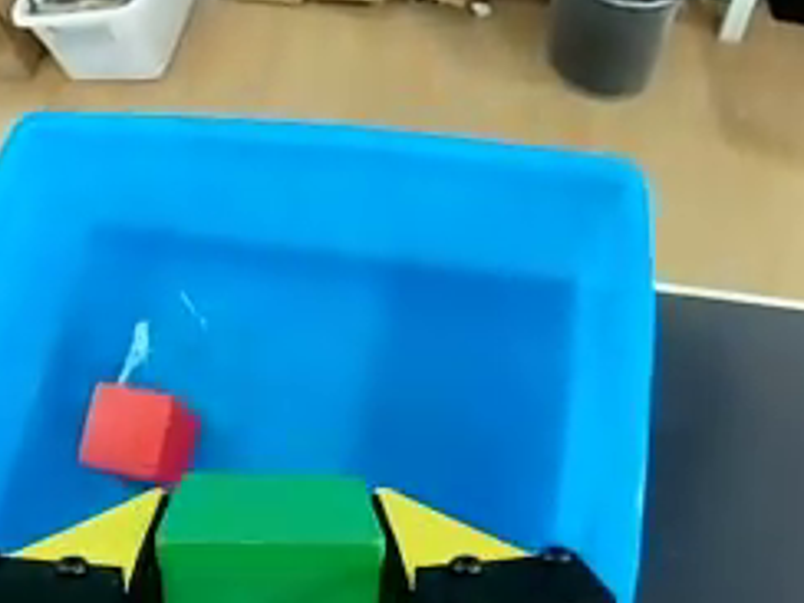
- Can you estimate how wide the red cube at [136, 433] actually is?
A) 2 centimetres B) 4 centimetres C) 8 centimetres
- B) 4 centimetres
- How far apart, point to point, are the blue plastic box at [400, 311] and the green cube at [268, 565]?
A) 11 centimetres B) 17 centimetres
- B) 17 centimetres
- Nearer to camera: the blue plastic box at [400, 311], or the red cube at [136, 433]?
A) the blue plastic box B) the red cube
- B) the red cube
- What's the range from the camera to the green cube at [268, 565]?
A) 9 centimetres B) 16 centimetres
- A) 9 centimetres
